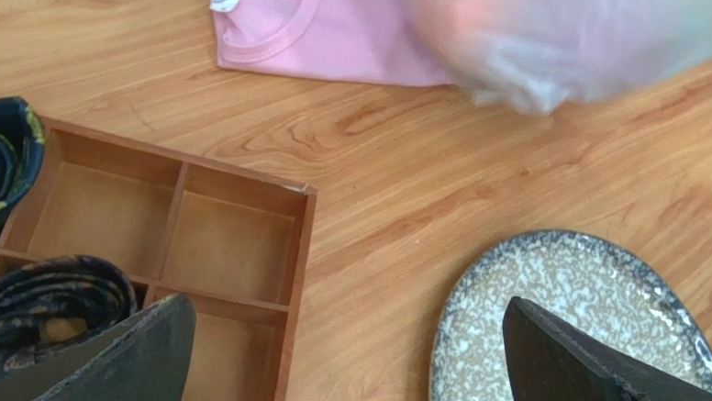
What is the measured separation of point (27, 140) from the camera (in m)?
0.338

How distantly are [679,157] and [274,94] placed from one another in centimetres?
41.6

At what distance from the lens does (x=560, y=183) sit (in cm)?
54.2

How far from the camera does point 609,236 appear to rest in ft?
1.762

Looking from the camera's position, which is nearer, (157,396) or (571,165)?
(157,396)

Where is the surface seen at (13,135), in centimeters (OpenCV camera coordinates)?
(-20.5, -3.9, 35.5)

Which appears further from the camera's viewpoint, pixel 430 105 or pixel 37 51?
pixel 430 105

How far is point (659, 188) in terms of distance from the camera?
582mm

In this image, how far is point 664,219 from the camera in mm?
568

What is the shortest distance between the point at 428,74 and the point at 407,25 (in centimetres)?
4.5

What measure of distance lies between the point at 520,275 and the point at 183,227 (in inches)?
10.39

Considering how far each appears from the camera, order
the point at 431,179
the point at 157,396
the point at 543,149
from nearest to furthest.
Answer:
the point at 157,396 → the point at 431,179 → the point at 543,149

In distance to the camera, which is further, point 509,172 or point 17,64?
point 509,172

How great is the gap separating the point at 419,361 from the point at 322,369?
0.074 meters

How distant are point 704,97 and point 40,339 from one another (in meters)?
0.679

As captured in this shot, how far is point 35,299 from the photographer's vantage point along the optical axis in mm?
317

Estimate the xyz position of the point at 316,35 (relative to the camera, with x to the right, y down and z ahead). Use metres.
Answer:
(-0.032, -0.133, 0.491)

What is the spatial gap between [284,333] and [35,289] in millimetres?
140

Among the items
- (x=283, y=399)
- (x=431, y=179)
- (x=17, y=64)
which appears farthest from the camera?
(x=431, y=179)

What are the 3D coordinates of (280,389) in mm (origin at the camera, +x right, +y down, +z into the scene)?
(-45, 112, 345)

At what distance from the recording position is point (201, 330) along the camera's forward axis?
38.5cm

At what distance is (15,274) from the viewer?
29.9 cm

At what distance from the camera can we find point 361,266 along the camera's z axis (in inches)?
17.54
